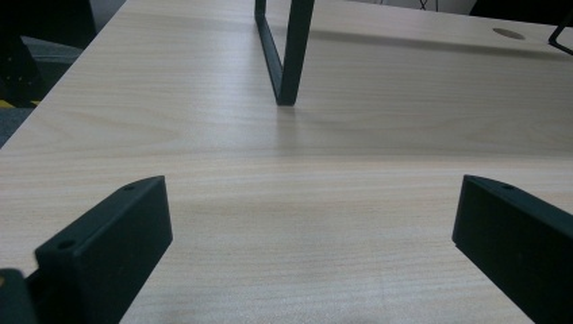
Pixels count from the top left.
Next, the distance between point (56, 74) and point (75, 27).
Options: 0.11 metres | 0.24 metres
Answer:
0.24 metres
Next, the distance between point (80, 31) and point (45, 66).
Options: 0.08 metres | 0.52 metres | 0.15 metres | 0.28 metres
Answer:
0.28 metres
Next, the distance between point (64, 61) and point (49, 61).
Options: 0.04 metres | 0.08 metres | 0.02 metres | 0.05 metres
Answer:
0.05 metres
Point (80, 31) or point (64, 61), farther from camera?
Options: point (80, 31) | point (64, 61)
Answer:
point (64, 61)
